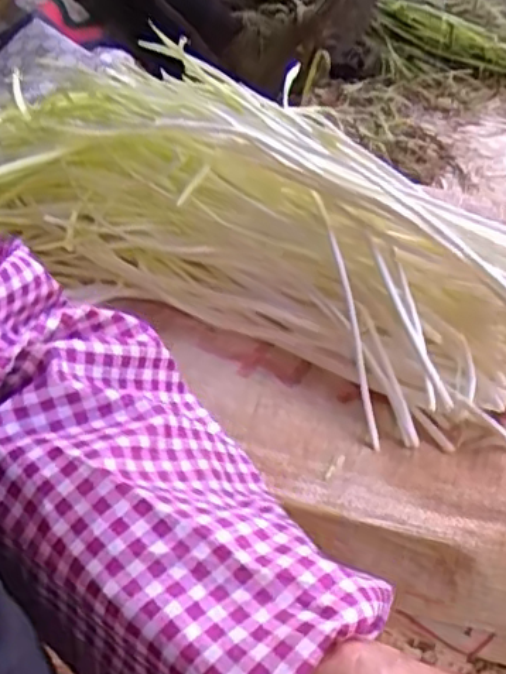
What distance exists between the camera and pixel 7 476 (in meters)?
0.270

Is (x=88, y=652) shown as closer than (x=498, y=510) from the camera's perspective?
Yes

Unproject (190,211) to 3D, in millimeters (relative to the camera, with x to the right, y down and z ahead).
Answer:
(-46, -92, 593)

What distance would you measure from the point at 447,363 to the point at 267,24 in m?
0.643

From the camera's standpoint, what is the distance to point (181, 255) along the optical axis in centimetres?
61.1

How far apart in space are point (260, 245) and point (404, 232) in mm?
107

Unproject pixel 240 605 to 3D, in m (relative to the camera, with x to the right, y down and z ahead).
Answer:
(-0.004, 0.081, 0.238)

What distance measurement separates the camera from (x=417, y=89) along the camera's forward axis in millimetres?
1105

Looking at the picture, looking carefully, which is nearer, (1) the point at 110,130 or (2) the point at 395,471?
(2) the point at 395,471

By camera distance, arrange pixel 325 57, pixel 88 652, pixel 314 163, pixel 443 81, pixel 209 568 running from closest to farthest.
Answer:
pixel 209 568, pixel 88 652, pixel 314 163, pixel 325 57, pixel 443 81

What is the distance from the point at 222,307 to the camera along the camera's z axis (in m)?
0.608

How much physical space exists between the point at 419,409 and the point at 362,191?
6.21 inches

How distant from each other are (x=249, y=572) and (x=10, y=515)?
0.282 ft

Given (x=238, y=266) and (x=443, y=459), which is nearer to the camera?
(x=443, y=459)

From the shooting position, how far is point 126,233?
62.3 cm

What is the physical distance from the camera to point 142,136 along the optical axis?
0.600m

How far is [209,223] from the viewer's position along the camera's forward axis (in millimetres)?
589

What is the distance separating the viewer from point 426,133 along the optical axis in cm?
101.3

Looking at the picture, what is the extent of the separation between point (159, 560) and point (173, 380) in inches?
4.37

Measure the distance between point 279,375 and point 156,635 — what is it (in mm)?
349

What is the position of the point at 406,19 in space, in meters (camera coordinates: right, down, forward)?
(0.213, -0.441, 1.111)

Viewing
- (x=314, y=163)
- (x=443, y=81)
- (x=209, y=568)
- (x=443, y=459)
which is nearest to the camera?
(x=209, y=568)

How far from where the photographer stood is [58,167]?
64.1cm
